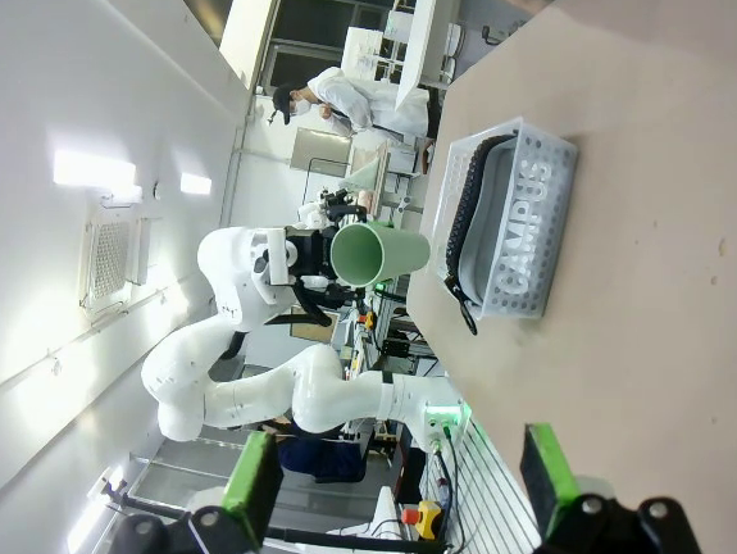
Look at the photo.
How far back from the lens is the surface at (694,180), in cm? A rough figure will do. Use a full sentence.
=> Along the camera's viewing axis, the surface at (694,180) is 27 centimeters out.
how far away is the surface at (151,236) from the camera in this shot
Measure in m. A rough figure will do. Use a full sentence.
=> The surface at (151,236) appears at a camera distance of 3.47 meters.
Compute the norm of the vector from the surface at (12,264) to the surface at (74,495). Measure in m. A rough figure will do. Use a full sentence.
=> The surface at (74,495) lies at a distance from the surface at (12,264) of about 1.67 meters.
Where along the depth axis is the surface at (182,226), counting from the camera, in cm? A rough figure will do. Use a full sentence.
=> In camera coordinates, the surface at (182,226) has a depth of 422 centimeters.
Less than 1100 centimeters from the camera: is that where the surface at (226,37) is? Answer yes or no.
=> yes
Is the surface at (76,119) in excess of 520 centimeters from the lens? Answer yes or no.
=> no
